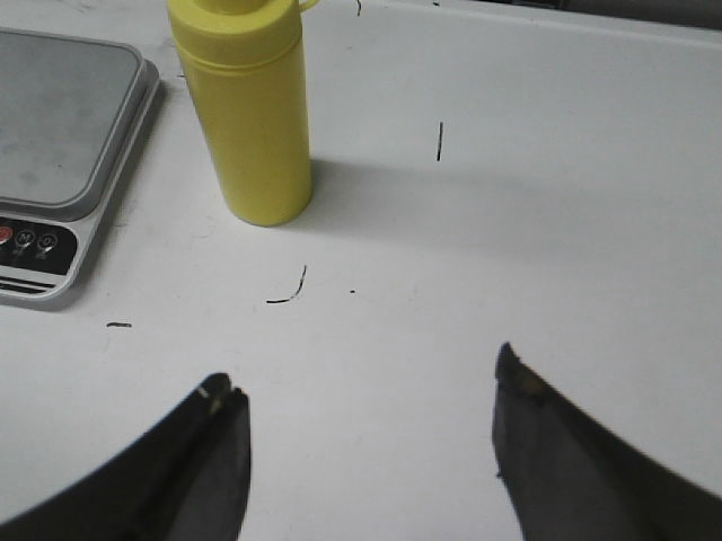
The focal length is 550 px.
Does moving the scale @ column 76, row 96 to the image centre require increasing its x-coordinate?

yes

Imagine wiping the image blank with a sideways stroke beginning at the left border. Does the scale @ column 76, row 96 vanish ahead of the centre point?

yes

